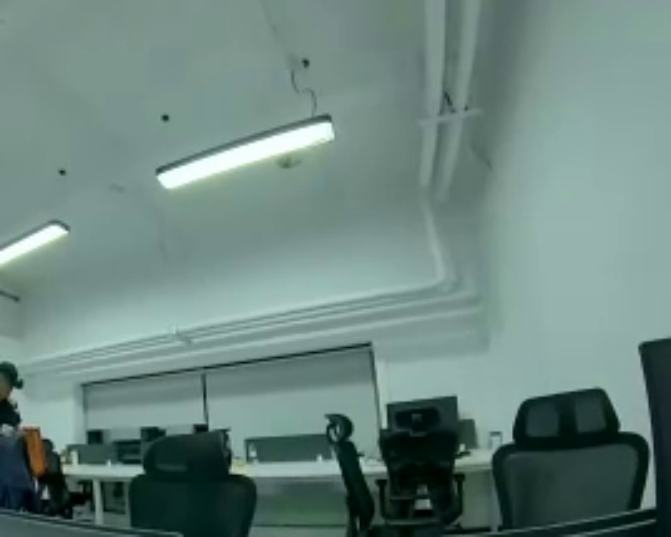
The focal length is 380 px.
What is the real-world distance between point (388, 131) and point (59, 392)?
4.550 metres

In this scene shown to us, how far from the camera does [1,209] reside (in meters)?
2.792

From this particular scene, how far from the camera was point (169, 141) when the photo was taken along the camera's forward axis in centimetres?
288.2

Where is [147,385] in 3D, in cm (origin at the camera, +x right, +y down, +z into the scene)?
(-208.6, 128.8, 377.4)

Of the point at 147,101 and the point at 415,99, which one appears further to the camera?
the point at 415,99

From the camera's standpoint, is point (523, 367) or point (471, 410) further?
point (471, 410)

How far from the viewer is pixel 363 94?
2.940m

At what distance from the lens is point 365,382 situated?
3517mm

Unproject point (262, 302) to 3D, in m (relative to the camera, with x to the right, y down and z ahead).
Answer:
(-0.656, 0.301, 3.501)

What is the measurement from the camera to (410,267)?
3.445 m

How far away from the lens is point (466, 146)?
311.1cm

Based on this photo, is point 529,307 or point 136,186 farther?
point 136,186

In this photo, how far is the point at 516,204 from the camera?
8.488 ft

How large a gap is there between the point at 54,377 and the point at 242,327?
2.755m

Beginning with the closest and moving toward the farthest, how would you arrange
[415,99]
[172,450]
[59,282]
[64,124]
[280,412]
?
1. [172,450]
2. [64,124]
3. [415,99]
4. [280,412]
5. [59,282]

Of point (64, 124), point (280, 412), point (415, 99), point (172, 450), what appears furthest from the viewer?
point (280, 412)

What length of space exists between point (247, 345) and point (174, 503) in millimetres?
2592

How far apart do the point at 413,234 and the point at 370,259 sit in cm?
42.8

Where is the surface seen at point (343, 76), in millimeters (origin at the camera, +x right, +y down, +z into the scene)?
(112, -1356, 2775)

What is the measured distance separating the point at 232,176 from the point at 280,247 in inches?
30.85

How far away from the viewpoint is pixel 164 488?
1.092 metres

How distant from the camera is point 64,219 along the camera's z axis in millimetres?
3173

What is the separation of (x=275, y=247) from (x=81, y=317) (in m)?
2.445
